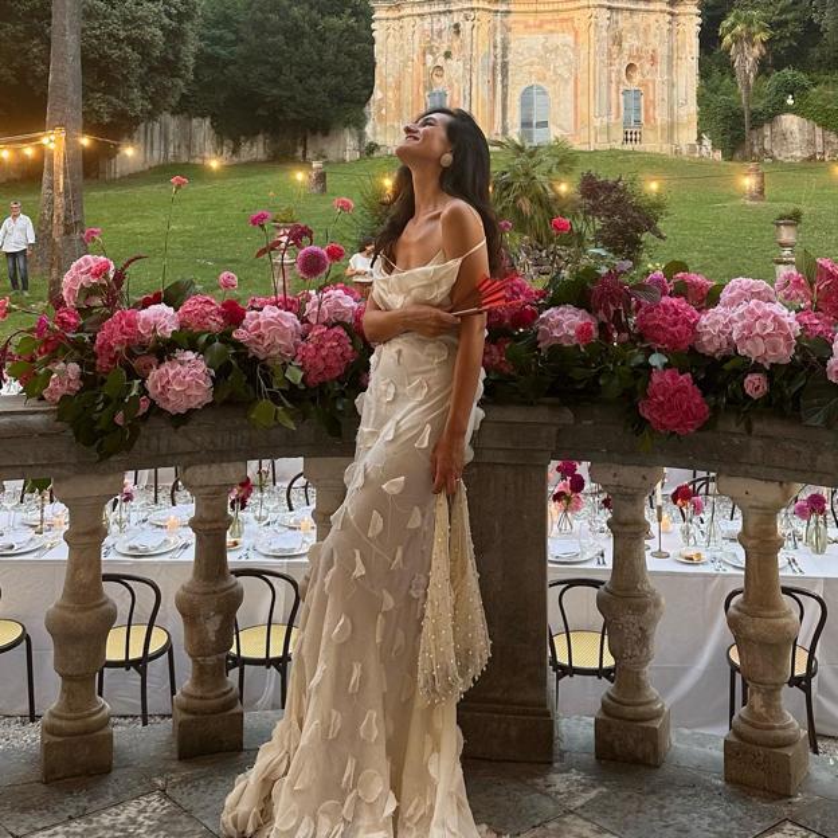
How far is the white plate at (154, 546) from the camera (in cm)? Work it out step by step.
Edge pixels: (114, 550), (183, 541)
Physical span ≈ 34.0 cm
Span in the image = √((183 - 114)² + (550 - 541)²) = 70 px
Focal length ≈ 990 px
Depth = focal length · physical span / span in the image = 990 · 34.0 / 70 = 480.9 cm
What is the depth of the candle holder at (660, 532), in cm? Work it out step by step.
Edge pixels: (660, 504), (660, 558)
Physical span ≈ 26.4 cm
Span in the image = 558 - 504 = 54 px
Depth = focal length · physical span / span in the image = 990 · 26.4 / 54 = 484.0 cm
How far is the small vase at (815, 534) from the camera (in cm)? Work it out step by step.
Edge pixels: (817, 514), (817, 554)
Physical span ≈ 19.2 cm
Span in the image = 554 - 514 = 40 px
Depth = focal length · physical span / span in the image = 990 · 19.2 / 40 = 475.2 cm
